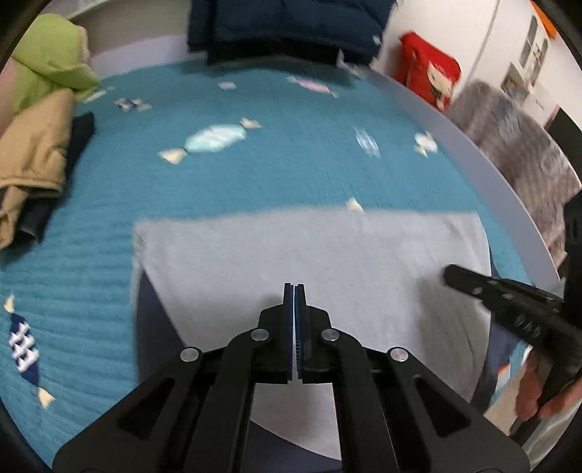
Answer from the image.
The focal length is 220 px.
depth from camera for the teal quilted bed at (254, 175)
Roughly 26.6 centimeters.
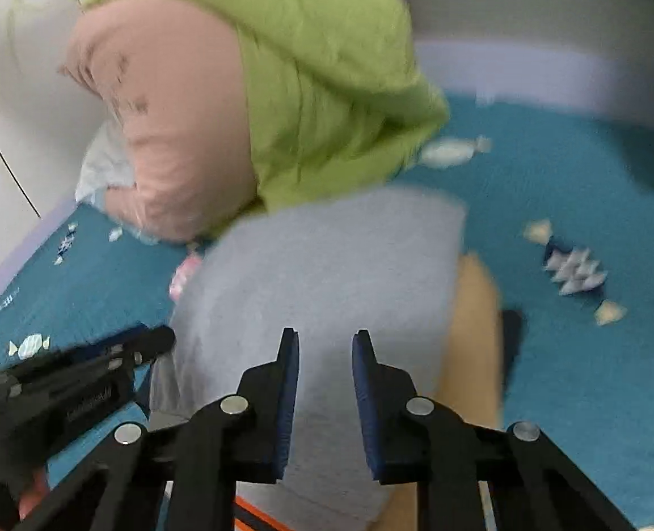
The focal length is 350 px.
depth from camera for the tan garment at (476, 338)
Roughly 20.0 centimeters.
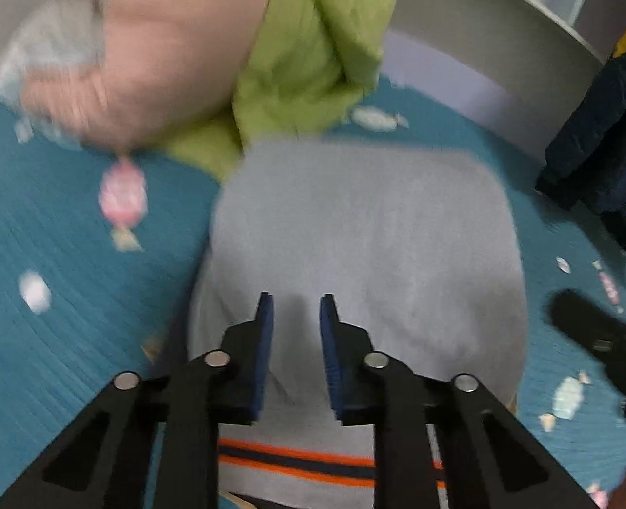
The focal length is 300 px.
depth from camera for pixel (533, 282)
Roughly 40.5 centimeters.
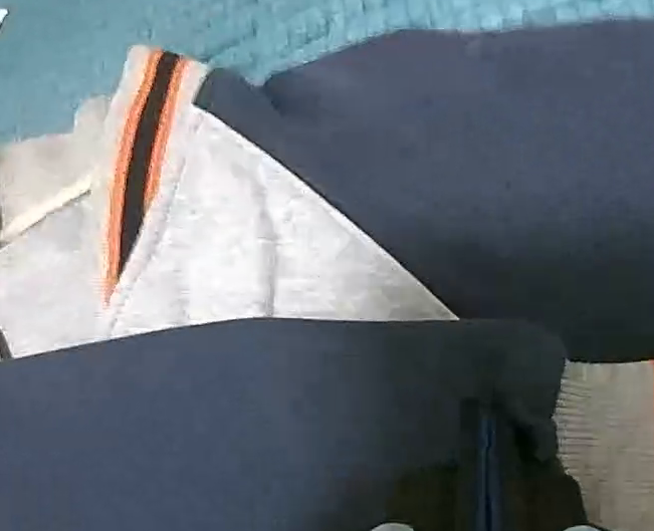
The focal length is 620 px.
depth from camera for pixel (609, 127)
Roughly 13.4 centimeters.
